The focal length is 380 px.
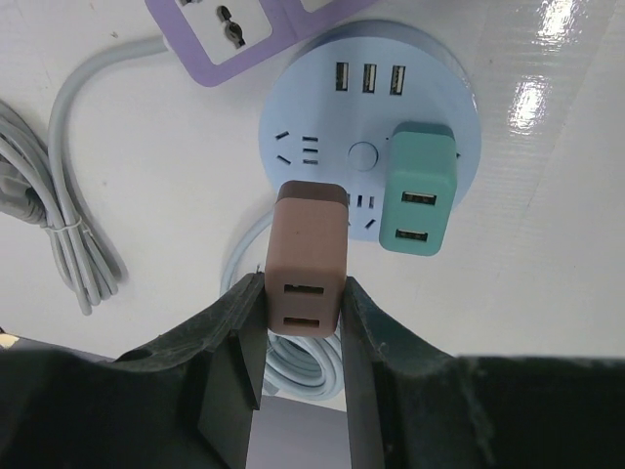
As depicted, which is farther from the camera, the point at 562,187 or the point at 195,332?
the point at 562,187

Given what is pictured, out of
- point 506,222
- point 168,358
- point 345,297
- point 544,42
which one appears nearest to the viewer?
point 168,358

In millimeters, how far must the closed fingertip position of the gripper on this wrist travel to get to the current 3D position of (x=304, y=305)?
26

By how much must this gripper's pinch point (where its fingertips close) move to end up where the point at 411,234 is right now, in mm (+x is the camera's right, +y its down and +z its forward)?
(44, -18, 10)

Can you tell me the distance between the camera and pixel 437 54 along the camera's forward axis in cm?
16.0

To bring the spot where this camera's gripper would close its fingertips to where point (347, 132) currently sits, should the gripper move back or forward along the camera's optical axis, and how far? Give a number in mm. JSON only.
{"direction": "forward", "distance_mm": 34}

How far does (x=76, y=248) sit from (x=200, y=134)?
0.151 metres

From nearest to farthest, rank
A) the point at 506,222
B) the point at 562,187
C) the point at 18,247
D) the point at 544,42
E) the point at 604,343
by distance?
1. the point at 544,42
2. the point at 562,187
3. the point at 506,222
4. the point at 604,343
5. the point at 18,247

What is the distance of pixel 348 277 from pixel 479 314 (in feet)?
0.623

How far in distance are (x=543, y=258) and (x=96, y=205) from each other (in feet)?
1.056

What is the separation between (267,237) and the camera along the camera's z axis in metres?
0.277

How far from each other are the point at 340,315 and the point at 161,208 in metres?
0.224

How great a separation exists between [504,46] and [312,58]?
87 mm

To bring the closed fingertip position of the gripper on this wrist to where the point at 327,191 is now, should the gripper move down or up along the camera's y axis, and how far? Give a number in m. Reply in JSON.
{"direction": "up", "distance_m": 0.033}

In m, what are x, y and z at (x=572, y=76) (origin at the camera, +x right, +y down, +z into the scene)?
(0.116, -0.073, 0.171)

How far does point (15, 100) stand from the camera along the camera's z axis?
24.8 cm

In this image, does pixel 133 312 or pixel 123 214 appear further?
pixel 133 312

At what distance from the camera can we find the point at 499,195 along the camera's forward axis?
0.216 metres

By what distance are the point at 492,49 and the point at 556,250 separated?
12.9 centimetres

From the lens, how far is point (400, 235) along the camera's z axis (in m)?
0.160

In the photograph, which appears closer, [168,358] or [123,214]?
[168,358]

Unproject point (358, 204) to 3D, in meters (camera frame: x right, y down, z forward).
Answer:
(0.023, -0.018, 0.208)

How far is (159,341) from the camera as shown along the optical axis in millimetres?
79

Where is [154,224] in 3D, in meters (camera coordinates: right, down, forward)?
(-0.125, -0.011, 0.295)

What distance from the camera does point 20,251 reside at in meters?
0.360

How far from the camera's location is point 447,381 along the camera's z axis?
3.2 cm

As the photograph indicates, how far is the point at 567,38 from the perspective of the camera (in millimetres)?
162
